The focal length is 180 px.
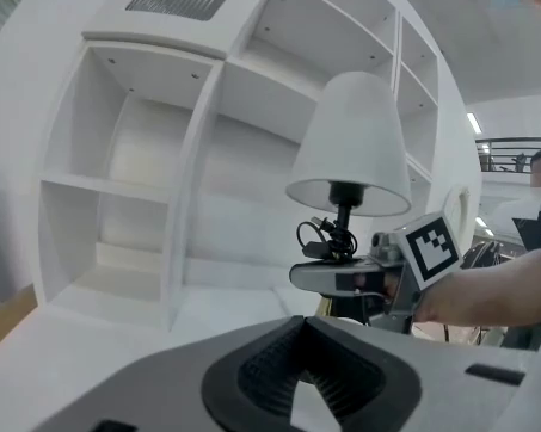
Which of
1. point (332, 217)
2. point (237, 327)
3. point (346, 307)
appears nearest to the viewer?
point (346, 307)

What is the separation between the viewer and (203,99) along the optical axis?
274mm

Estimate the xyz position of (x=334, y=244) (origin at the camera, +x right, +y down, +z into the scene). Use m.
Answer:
(0.081, 0.035, 0.216)

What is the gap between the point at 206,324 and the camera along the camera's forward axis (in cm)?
35.0

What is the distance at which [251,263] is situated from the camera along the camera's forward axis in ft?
1.912

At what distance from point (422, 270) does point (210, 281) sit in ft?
1.752

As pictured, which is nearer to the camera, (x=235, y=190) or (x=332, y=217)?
(x=235, y=190)

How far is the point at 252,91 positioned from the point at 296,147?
0.274m

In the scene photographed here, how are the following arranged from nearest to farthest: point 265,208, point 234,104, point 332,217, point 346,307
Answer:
point 346,307
point 234,104
point 265,208
point 332,217

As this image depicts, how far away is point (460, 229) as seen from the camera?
107.5 centimetres

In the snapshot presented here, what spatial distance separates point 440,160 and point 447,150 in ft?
0.571

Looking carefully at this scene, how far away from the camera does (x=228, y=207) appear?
1.809 ft

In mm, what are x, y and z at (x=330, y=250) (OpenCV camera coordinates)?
(75, 43, 217)

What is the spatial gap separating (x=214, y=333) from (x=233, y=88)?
0.514 m

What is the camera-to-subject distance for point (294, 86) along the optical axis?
1.022ft

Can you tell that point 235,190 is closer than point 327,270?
No

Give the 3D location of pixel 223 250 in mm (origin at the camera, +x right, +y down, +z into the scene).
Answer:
(-146, 104, 556)

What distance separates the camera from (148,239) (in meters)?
0.483

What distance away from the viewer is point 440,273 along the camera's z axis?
124 mm

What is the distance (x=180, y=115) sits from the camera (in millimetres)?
470

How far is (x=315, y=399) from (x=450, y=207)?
4.880ft

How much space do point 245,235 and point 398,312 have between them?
1.587ft

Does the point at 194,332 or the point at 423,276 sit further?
the point at 194,332
